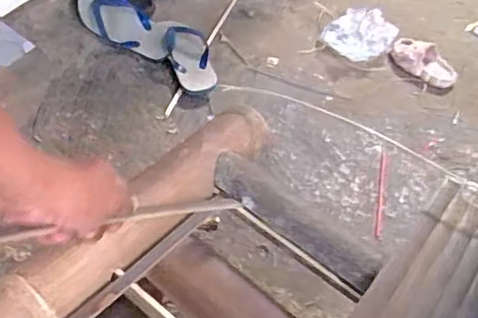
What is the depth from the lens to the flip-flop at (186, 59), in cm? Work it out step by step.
Edge pixels: (180, 23), (199, 95)
Physical size across the line of sight: about 17.7 cm
Size in the image = sqrt((199 - 180)^2 + (95 - 23)^2) = 74 px
Focal length: about 570 px
Depth = focal length * physical size / size in the image = 570 * 17.7 / 74 = 136.3 cm
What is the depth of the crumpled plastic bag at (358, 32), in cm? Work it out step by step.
Edge pixels: (319, 35), (398, 35)
Physical size across the line of sight: about 20.2 cm
Size in the image = 398 - 319 = 79 px
Depth = focal length * physical size / size in the image = 570 * 20.2 / 79 = 145.7 cm
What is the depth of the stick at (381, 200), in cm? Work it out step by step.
Edge pixels: (384, 151), (377, 240)
Physical size across the line of sight: about 18.1 cm
Size in the image = sqrt((384 - 377)^2 + (240 - 151)^2) = 89 px
Depth = focal length * physical size / size in the image = 570 * 18.1 / 89 = 115.9 cm
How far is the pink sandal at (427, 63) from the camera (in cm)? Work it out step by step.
Edge pixels: (392, 44), (457, 80)
Physical size across the line of sight: about 18.4 cm
Size in the image = sqrt((457 - 392)^2 + (80 - 44)^2) = 74 px
Depth = focal length * physical size / size in the image = 570 * 18.4 / 74 = 141.7 cm
